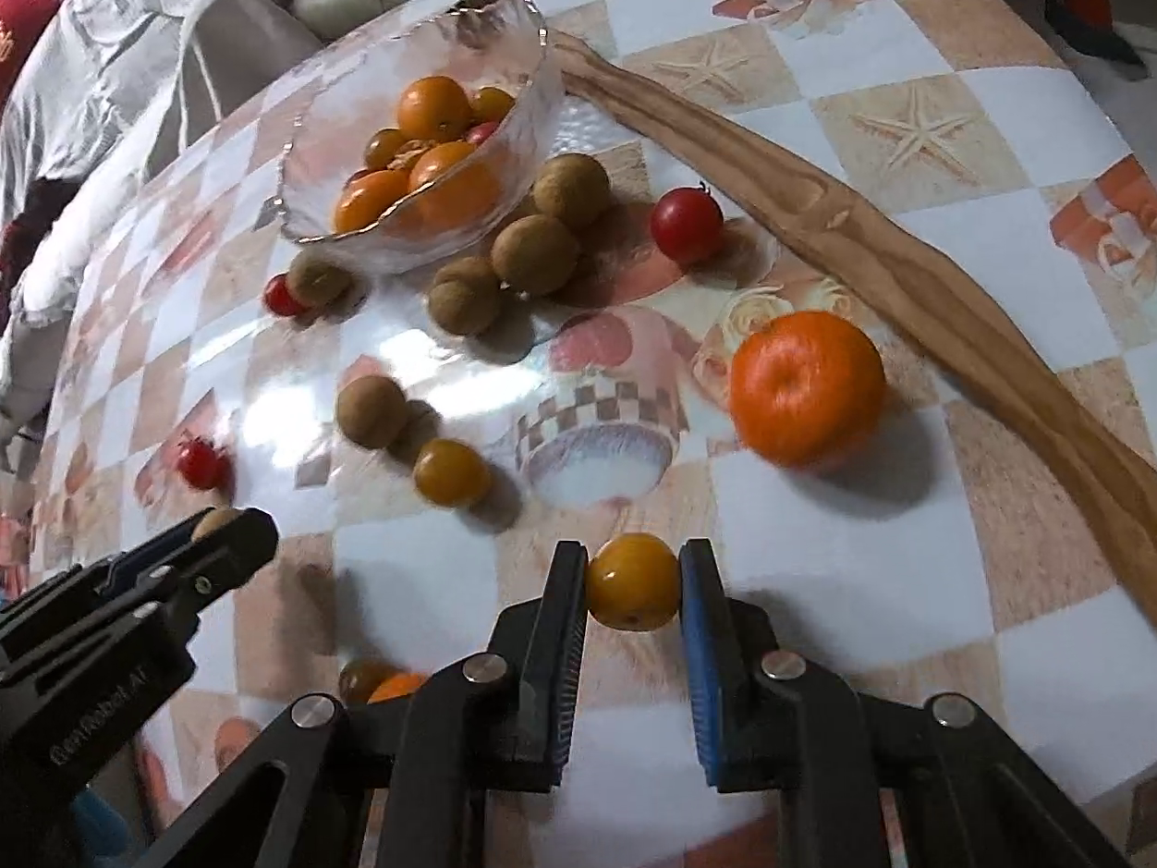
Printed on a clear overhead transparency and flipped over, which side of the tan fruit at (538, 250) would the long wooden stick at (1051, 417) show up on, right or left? left
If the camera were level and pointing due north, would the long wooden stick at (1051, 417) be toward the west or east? east
